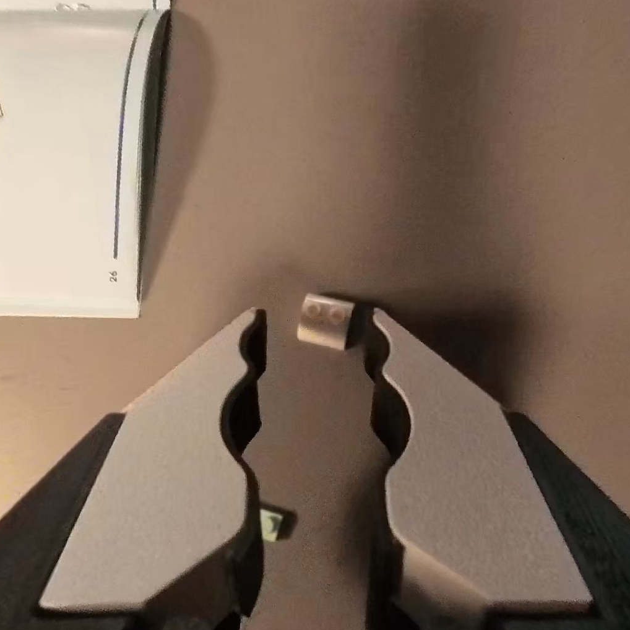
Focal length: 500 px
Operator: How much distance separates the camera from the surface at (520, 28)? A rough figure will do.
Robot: The distance from the camera to the surface at (520, 28) is 20 cm.
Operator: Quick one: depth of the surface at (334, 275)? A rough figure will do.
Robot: The camera sees the surface at (334, 275) at a depth of 17 cm.
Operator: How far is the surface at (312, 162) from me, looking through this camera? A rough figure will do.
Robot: From where the picture was taken, the surface at (312, 162) is about 19 cm away.
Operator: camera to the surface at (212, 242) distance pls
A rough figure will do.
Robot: The depth at the surface at (212, 242) is 18 cm.
